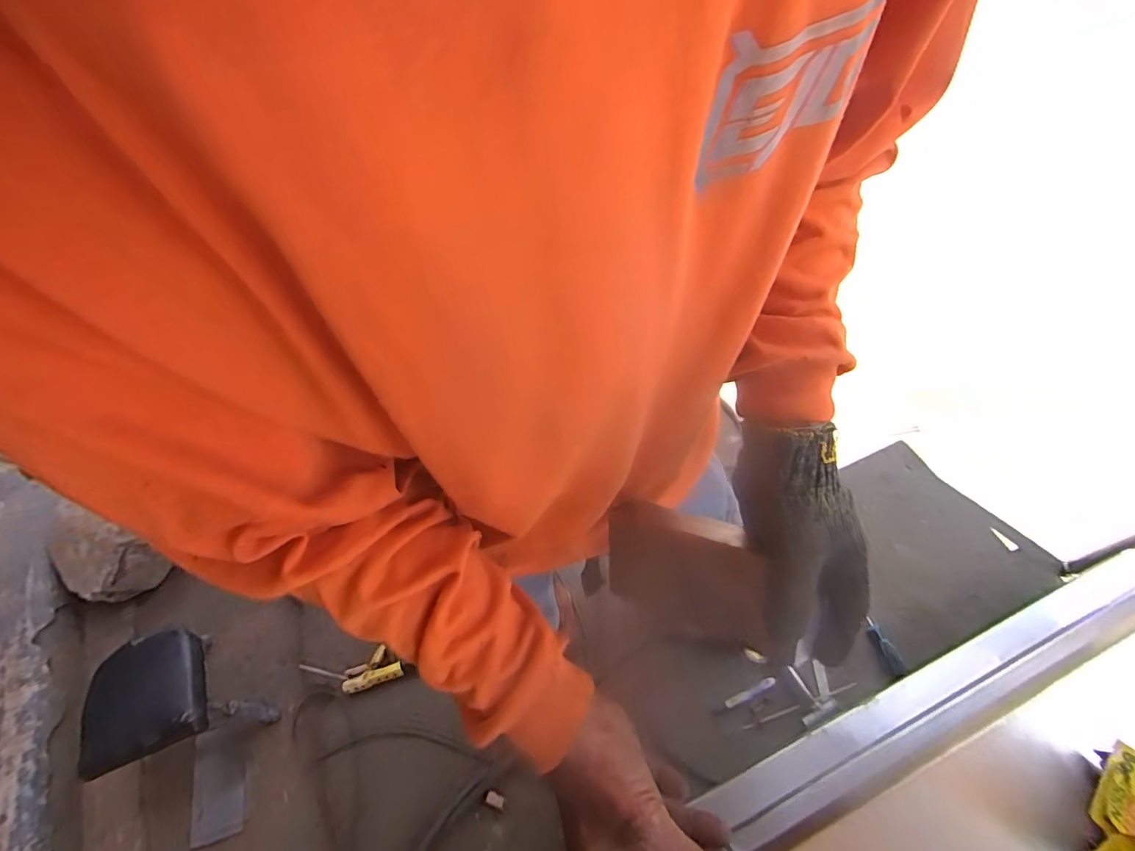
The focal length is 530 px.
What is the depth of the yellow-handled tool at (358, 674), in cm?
107.0
